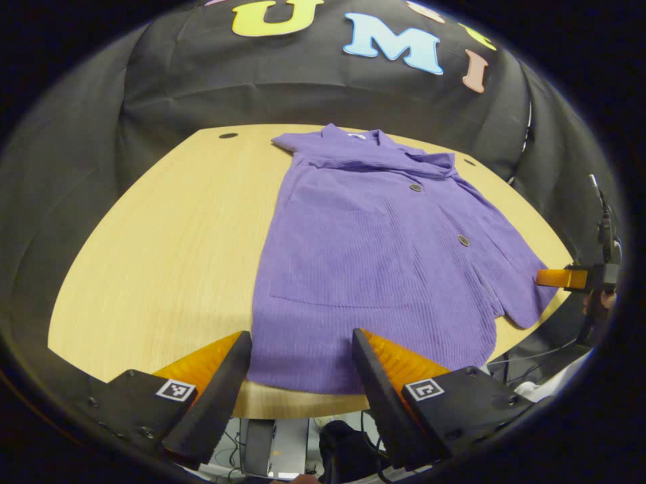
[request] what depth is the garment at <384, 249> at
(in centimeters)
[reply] About 24.4 centimeters
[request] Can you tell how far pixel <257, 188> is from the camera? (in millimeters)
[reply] About 323 millimeters
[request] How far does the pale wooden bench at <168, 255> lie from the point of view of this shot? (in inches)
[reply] About 8.0 inches
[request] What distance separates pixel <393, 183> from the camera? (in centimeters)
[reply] About 36.3 centimeters
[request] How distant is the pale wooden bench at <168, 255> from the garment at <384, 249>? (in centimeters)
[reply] About 25.4 centimeters
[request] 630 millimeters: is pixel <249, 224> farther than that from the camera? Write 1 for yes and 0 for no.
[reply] 0
